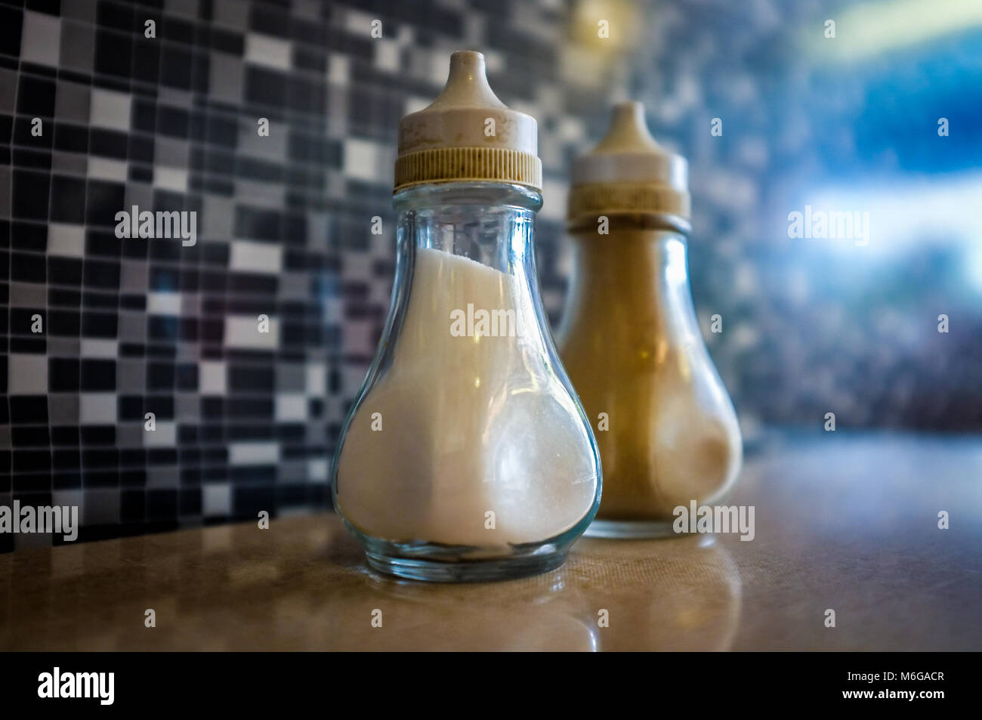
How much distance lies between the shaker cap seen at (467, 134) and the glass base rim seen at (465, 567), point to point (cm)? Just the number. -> 9.0
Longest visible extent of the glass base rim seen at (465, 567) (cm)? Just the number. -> 4.1
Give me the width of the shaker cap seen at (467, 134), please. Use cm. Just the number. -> 2.9
